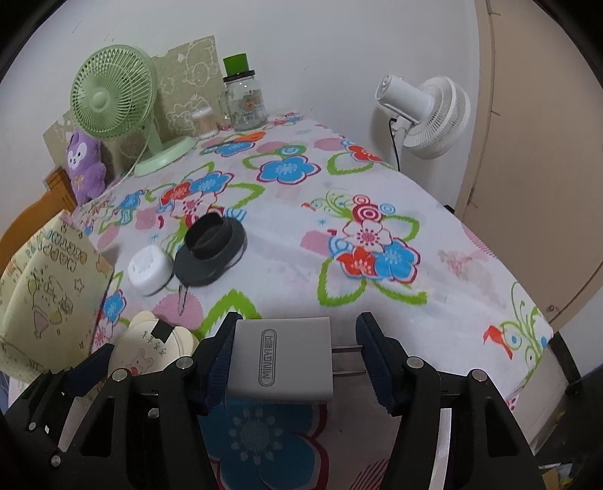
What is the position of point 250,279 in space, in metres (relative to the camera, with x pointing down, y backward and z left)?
(0.016, -0.173, 0.037)

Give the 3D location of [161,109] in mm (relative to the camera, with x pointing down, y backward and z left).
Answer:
(-401, -446, 370)

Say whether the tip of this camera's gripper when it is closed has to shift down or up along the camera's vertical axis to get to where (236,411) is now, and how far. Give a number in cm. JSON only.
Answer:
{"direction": "down", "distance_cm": 5.2}

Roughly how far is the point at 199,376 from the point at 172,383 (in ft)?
0.035

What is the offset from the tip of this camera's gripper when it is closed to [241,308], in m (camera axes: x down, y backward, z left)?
(-0.001, -0.028, 0.042)

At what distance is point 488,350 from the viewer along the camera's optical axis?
10.3cm

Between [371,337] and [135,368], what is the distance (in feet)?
0.477

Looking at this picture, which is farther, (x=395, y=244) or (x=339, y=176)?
(x=339, y=176)

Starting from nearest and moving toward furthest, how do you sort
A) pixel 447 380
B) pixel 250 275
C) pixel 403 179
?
pixel 447 380
pixel 250 275
pixel 403 179

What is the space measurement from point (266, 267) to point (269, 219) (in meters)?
0.058

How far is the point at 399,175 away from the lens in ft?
0.811

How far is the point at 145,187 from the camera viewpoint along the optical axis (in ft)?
1.164

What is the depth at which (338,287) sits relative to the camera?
15.7cm

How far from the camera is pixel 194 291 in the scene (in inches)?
6.79

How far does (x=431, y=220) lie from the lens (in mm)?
190

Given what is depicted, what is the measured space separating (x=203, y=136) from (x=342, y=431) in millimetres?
613

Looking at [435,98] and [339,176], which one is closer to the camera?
[339,176]

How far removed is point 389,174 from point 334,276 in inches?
6.41

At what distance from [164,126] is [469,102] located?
84.3 cm

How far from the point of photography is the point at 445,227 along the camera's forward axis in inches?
7.13

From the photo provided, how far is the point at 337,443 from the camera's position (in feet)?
0.300

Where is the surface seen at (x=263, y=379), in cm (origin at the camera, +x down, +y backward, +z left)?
(5.0, -8.6, 1.5)

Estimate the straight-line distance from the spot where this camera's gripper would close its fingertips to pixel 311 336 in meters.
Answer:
0.032

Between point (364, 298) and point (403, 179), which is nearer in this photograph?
point (364, 298)

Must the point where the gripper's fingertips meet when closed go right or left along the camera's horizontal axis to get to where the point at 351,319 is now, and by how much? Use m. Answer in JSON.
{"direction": "right", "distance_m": 0.031}

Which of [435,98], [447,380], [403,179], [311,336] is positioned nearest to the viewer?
[447,380]

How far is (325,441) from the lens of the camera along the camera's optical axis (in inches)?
3.67
